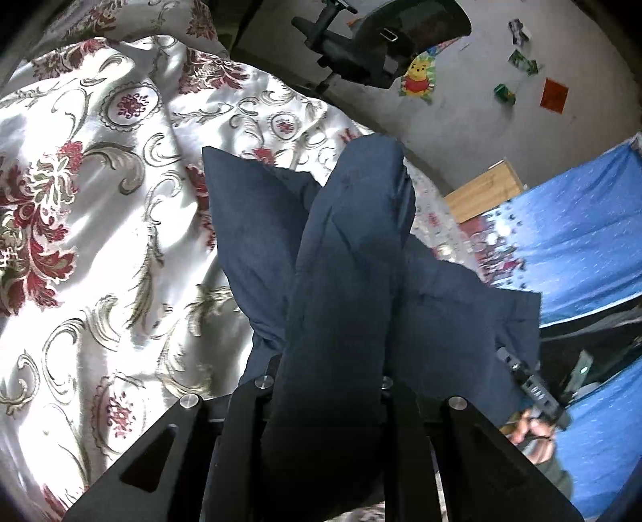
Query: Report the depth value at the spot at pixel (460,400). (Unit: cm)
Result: Around 6.5 centimeters.
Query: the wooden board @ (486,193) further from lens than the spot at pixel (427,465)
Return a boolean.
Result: True
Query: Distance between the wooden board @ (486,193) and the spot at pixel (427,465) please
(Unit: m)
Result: Somewhere around 1.637 meters.
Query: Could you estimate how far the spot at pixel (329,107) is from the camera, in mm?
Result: Depth: 442 millimeters.
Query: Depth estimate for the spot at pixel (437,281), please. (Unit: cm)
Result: Close to 17.8 centimeters.
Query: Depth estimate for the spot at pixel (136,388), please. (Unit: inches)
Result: The depth is 5.9 inches.
